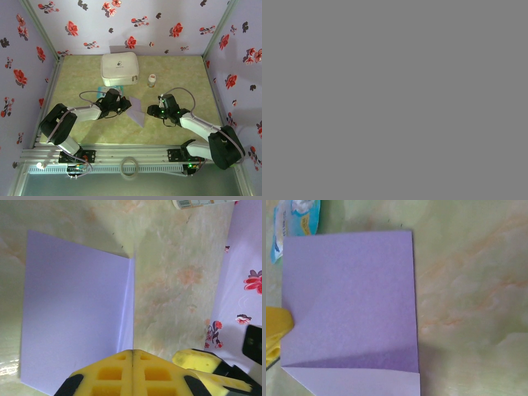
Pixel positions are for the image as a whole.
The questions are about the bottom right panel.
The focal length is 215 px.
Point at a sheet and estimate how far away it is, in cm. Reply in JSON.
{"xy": [354, 302], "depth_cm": 16.1}
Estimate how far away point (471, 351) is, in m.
0.14
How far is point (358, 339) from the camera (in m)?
0.16
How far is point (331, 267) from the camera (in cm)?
16.6
